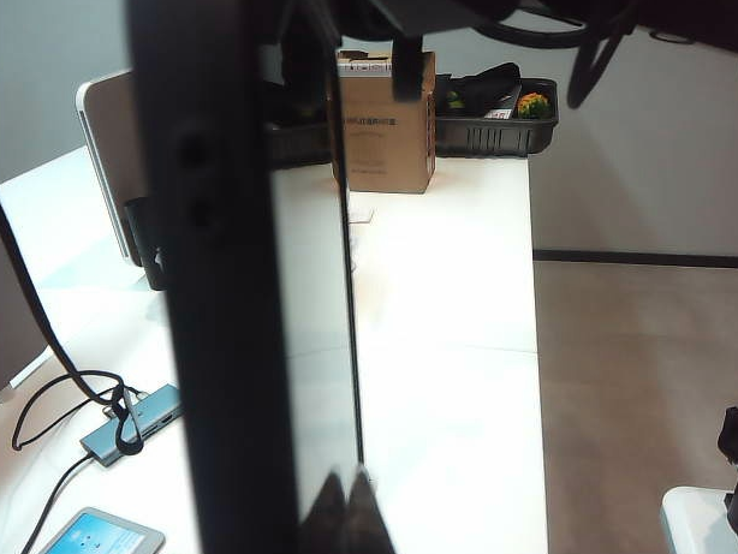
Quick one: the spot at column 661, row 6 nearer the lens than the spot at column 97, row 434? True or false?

True

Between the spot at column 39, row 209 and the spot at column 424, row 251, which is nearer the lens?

The spot at column 424, row 251

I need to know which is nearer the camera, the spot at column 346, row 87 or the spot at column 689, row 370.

The spot at column 346, row 87

